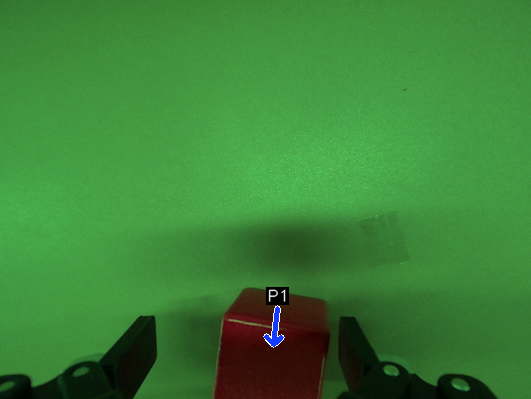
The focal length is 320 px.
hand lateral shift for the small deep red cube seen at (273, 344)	0.5 in right
